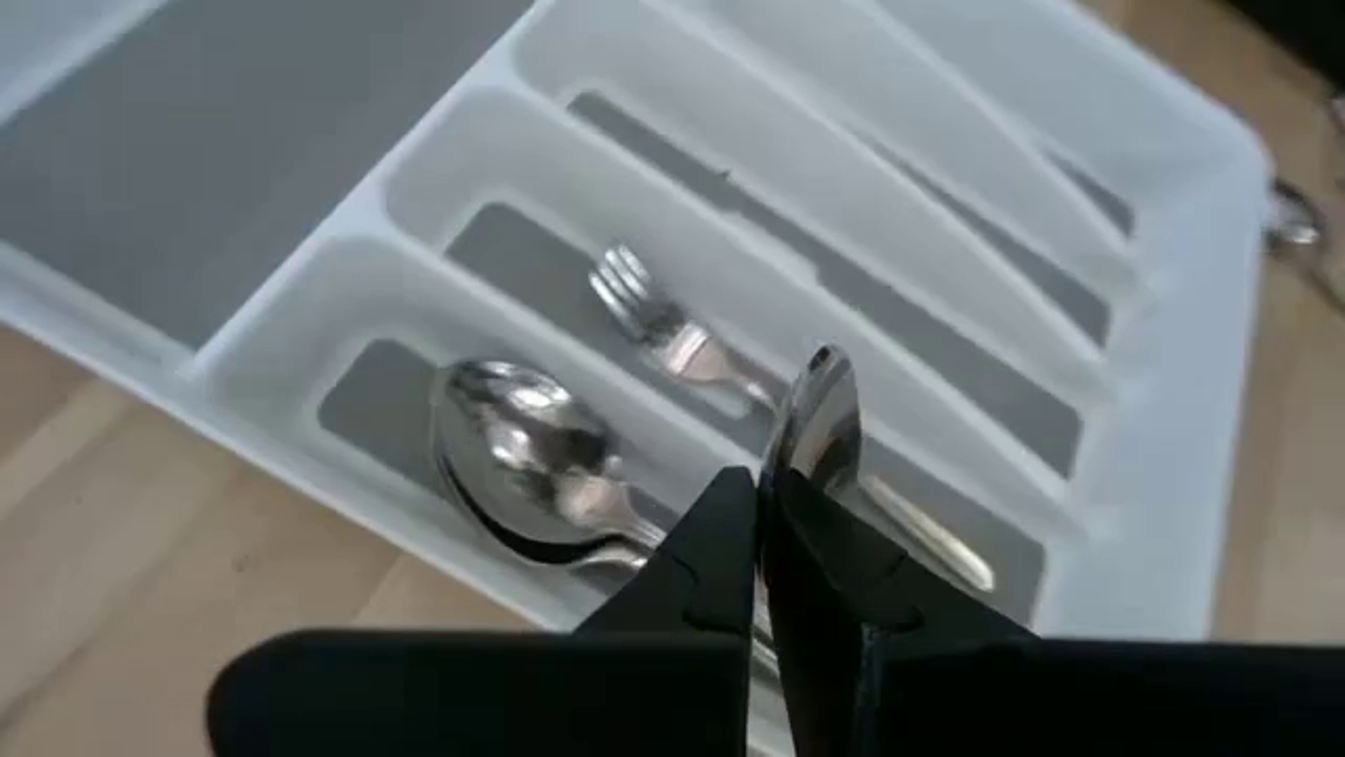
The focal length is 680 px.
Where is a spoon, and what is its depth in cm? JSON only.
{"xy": [530, 461], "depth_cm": 17.6}
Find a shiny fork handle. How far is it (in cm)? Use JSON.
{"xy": [913, 518], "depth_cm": 23.1}
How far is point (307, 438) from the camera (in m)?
0.183
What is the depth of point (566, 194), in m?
0.221
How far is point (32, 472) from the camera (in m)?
0.171
